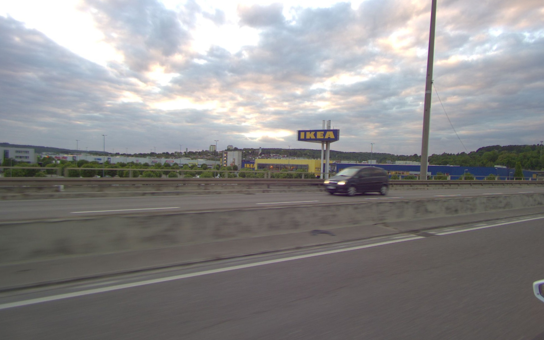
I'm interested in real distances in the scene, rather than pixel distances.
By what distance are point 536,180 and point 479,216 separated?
1580 inches

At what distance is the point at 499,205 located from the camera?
11.4 metres

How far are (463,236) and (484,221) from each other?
117 inches

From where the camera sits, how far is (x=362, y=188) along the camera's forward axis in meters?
15.6

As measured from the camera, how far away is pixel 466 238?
6.66 metres

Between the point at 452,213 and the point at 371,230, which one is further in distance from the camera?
the point at 452,213

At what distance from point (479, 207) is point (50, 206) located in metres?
15.1

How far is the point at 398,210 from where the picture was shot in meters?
8.22

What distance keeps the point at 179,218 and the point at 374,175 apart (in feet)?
43.6

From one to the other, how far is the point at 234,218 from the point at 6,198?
33.7ft

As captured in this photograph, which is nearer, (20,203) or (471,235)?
(471,235)

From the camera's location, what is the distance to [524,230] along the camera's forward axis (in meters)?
7.79

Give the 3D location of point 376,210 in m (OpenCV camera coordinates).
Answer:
(2.84, 1.07, 7.77)

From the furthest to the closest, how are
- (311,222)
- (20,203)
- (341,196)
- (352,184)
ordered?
(352,184)
(341,196)
(20,203)
(311,222)

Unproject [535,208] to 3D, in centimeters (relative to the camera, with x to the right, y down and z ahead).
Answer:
(1119, 159, 1206)

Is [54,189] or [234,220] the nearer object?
[234,220]

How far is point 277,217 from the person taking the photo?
244 inches

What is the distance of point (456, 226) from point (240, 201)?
754 cm

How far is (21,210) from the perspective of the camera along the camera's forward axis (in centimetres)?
843

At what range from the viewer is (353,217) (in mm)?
7304

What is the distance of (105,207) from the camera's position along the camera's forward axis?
9277mm

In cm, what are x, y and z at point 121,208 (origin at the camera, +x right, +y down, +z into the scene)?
(-470, 116, 889)

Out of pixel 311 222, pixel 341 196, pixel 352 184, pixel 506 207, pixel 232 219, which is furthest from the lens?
pixel 352 184
